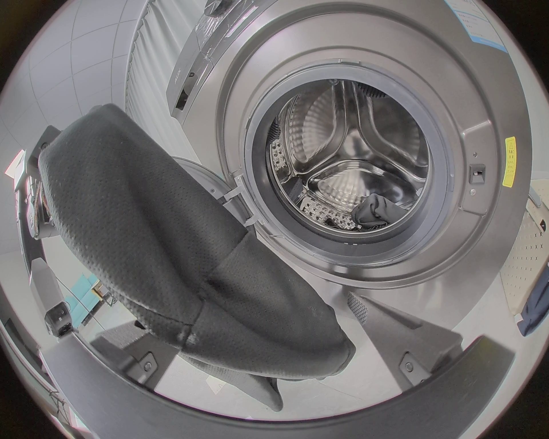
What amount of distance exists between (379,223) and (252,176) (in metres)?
0.30

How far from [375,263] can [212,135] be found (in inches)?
15.64

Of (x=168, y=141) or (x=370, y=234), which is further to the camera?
(x=168, y=141)

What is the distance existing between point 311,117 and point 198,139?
0.34 meters

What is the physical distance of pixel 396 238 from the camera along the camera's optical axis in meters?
0.22

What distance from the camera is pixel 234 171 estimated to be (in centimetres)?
31.5

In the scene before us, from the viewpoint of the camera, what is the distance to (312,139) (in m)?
0.45

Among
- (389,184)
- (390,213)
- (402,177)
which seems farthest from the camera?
(389,184)

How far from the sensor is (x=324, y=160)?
0.47 m

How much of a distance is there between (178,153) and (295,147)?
1482 millimetres

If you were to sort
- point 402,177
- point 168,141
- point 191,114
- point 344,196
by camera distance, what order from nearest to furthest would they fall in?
1. point 191,114
2. point 402,177
3. point 344,196
4. point 168,141

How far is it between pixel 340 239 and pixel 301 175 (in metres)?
0.32

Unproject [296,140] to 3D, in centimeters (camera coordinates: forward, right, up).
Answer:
(48.8, 7.5, 28.0)

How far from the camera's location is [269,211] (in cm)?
32.0

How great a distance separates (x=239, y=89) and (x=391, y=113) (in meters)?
0.38

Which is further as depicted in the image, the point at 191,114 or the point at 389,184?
the point at 389,184

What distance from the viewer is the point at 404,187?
0.36m

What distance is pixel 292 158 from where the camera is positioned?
21.28 inches

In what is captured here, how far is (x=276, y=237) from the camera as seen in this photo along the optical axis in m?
0.38

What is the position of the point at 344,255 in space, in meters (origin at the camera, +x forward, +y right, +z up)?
(0.276, 0.138, -0.073)

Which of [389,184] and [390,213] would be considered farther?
[389,184]

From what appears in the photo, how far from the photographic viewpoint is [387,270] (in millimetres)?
224

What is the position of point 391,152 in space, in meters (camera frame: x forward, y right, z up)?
(0.327, 0.325, 0.187)
